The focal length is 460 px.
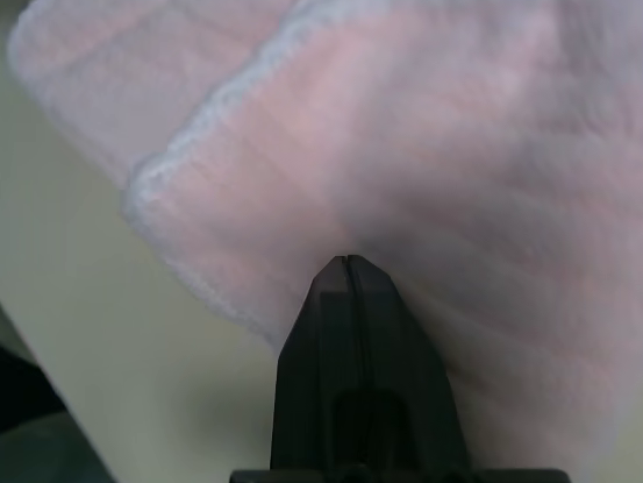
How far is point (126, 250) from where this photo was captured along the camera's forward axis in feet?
0.603

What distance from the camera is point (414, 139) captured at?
127 mm

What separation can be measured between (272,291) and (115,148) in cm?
12.2

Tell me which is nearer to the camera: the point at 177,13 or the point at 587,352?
the point at 587,352

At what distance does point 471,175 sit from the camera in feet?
0.385

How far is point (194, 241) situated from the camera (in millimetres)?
148

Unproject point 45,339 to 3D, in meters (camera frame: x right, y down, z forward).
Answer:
(-0.113, 0.040, 0.183)

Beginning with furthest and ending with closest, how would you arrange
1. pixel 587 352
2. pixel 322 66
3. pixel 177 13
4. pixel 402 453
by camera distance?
pixel 177 13
pixel 322 66
pixel 587 352
pixel 402 453

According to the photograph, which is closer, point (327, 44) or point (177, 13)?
point (327, 44)

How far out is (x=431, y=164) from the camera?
0.402 feet

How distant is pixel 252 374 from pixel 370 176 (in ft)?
0.223

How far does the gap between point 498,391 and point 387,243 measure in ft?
0.152

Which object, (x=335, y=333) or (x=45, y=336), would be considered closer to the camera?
(x=335, y=333)

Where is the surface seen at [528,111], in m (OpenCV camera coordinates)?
(0.057, -0.036, 0.127)

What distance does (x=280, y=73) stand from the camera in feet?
0.490

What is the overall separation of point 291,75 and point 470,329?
96 mm

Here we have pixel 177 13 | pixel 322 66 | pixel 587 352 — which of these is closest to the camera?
pixel 587 352

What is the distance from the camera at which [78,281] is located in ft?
0.616

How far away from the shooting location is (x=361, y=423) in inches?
3.16

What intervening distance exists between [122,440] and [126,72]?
0.168m

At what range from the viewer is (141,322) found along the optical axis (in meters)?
0.163

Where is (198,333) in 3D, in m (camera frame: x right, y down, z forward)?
(-0.041, 0.030, 0.151)

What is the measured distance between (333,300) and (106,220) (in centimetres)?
14.1
